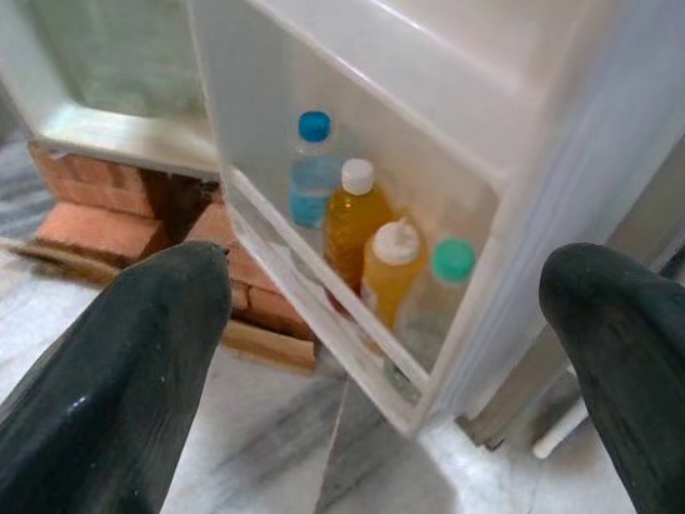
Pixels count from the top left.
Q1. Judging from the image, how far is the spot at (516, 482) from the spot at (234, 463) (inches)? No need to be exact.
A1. 17 inches.

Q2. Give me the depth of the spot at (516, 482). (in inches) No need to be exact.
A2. 30 inches.

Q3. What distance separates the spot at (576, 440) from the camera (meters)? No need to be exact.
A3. 0.81 meters.

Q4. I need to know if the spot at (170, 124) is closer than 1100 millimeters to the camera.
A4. Yep.

